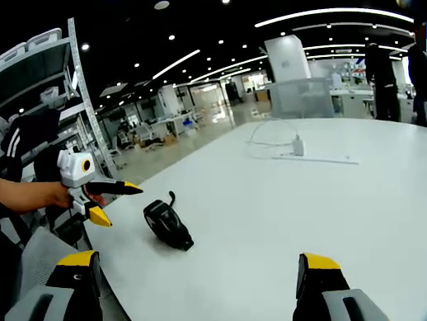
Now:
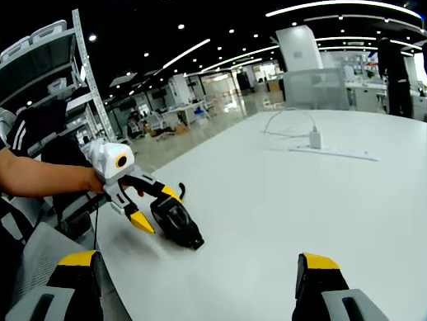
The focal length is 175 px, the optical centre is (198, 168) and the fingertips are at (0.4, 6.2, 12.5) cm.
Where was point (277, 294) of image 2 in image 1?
[274, 294]
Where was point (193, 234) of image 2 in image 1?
[183, 236]
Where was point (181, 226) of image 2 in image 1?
[173, 229]
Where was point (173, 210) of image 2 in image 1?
[165, 213]
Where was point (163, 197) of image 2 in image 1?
[155, 203]
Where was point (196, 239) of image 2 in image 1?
[186, 241]
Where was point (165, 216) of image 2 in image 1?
[157, 220]
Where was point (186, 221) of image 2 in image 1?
[177, 224]
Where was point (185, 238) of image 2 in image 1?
[176, 240]
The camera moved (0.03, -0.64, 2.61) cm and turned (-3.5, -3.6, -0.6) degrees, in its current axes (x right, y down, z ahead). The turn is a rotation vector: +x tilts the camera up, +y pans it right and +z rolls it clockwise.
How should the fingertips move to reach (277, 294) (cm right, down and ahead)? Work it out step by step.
Same point in image 1: (274, 294)
Lens distortion: too large to triangulate
Estimated depth ≈ 16.2 cm
Right of the camera ≈ 9.9 cm
Down from the camera ≈ 15.8 cm
Offset = (right, down, depth) − fingertips = (9.9, 15.8, 16.2) − (0.4, 6.2, 12.5) = (9.5, 9.6, 3.7) cm
Between the fingers? no
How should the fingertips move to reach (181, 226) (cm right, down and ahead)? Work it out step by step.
Same point in image 1: (173, 229)
Lens distortion: small
Without the rotation = (173, 229) rotated by (3.5, 3.6, 0.6) degrees = (184, 217)
Shift in y = 217 − 226 = -9 px, too small to triangulate
Estimated depth ≈ 27.7 cm
Right of the camera ≈ -2.8 cm
Down from the camera ≈ 9.5 cm
Offset = (right, down, depth) − fingertips = (-2.8, 9.5, 27.7) − (0.4, 6.2, 12.5) = (-3.2, 3.3, 15.2) cm
Between the fingers? no
